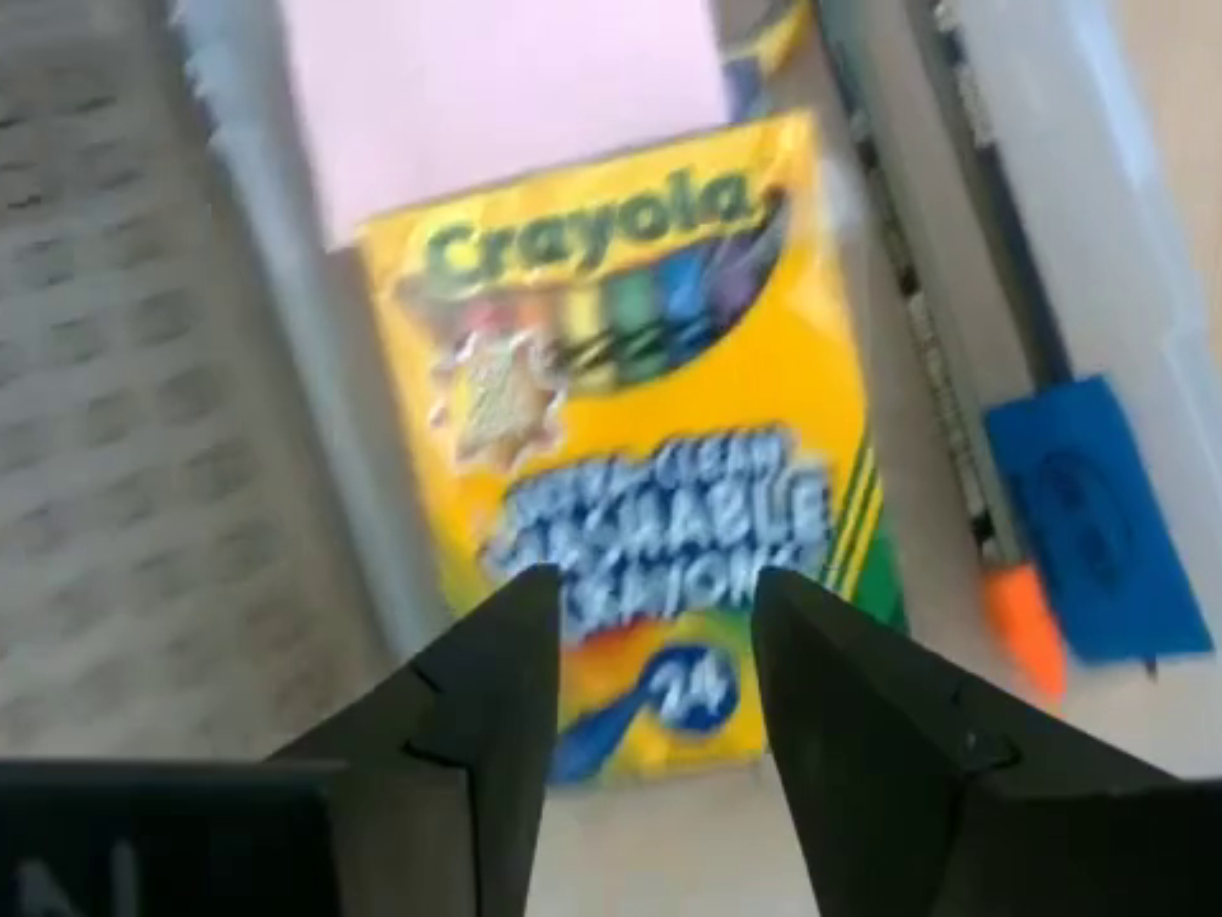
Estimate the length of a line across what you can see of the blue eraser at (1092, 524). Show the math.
True span ≈ 5.2 cm
Edges: (1041, 394), (1148, 666)
Apparent span = √((1148 − 1041)² + (666 − 394)²) = 292 px
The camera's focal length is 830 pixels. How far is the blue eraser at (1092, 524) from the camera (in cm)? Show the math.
Distance from the camera = focal length × true span / apparent span = 830 × 5.2 / 292 = 14.8 cm
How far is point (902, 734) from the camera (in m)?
0.066
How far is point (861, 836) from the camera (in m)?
0.074
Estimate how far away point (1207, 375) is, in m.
0.150
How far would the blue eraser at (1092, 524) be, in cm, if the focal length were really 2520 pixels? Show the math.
Distance from the camera = focal length × true span / apparent span = 2520 × 5.2 / 292 = 44.9 cm
